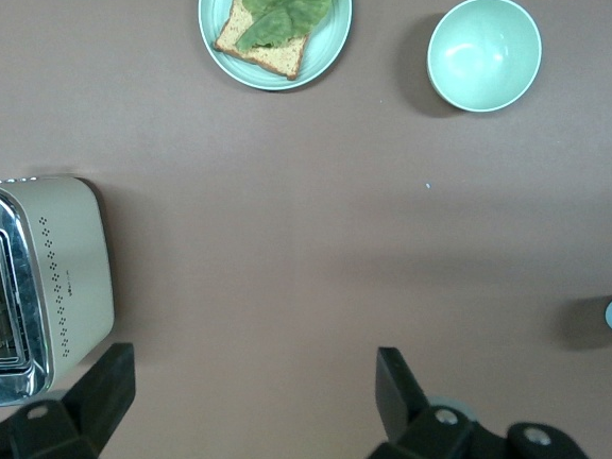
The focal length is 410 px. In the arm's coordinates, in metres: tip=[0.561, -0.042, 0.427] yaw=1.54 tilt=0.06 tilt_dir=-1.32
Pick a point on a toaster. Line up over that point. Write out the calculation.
Toaster: at (23, 284)
Going straight down, the gripper lands at: (290, 226)
Offset right in the picture ~ -0.281 m
Offset up in the picture ~ -0.037 m
Picture right, in the arm's axes = (cos(yaw), sin(yaw)) = (cos(1.54), sin(1.54)) = (0.031, 1.000)
Picture up, in the arm's axes = (-sin(yaw), cos(yaw)) = (-1.000, 0.031)
Move = offset right * picture right + offset up * picture up = -0.281 * (0.031, 1.000) + (-0.037) * (-1.000, 0.031) = (0.028, -0.282) m
New position = tip + move = (0.561, -0.042) + (0.028, -0.282) = (0.589, -0.324) m
Length of the move = sqrt(0.028**2 + (-0.282)**2) = 0.283 m
Lined up to begin with (within 0.02 m)? 0.283 >= 0.02, so no
